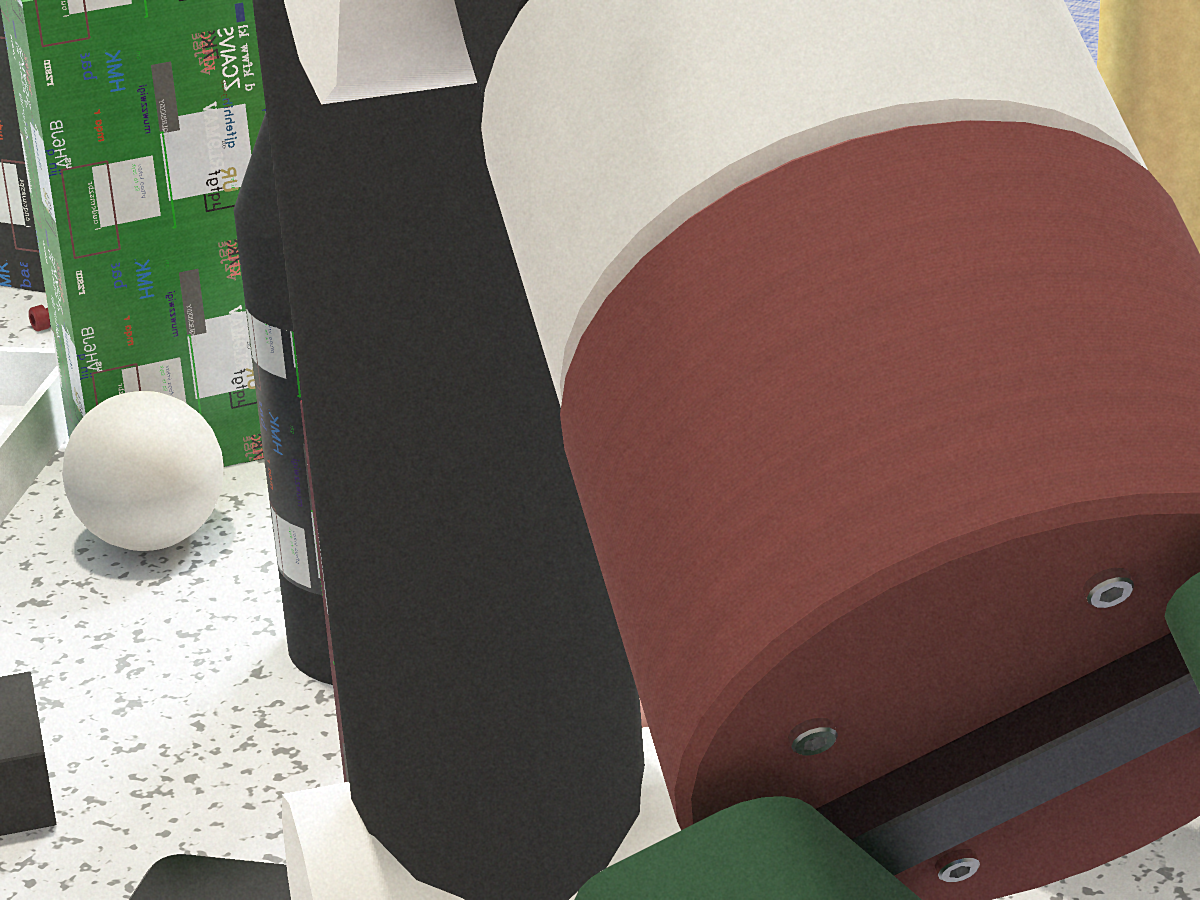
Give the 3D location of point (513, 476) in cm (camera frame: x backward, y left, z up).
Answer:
(-63.8, 1.9, -0.6)

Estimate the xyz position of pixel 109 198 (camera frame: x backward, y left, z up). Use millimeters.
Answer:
(-1206, 205, 105)

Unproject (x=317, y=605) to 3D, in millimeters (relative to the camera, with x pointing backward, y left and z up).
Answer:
(-1094, 107, -59)

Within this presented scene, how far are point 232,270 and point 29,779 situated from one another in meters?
0.295

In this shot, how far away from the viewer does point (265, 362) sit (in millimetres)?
1057

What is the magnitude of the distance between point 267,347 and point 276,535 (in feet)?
0.278

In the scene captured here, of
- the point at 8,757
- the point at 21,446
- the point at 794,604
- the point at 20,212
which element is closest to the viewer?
the point at 794,604

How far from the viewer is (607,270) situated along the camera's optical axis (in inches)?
12.68

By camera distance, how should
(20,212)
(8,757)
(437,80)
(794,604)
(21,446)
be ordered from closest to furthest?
(794,604)
(437,80)
(8,757)
(21,446)
(20,212)

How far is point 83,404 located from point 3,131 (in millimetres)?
244

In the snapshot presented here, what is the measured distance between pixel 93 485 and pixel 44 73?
16.9 centimetres

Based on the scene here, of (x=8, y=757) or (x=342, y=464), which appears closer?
(x=342, y=464)

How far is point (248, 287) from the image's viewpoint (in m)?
1.050

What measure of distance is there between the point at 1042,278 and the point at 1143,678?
43 mm

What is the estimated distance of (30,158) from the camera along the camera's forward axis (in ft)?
4.030

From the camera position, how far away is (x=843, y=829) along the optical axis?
12.06 inches

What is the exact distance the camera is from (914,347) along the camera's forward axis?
0.291 meters

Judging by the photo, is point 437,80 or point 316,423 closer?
point 437,80

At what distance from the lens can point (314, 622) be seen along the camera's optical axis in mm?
1099

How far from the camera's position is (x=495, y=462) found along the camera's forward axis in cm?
63.6

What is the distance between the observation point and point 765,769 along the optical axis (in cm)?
30.1

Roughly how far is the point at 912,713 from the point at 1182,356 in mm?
46

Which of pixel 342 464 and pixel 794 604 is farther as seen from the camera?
pixel 342 464
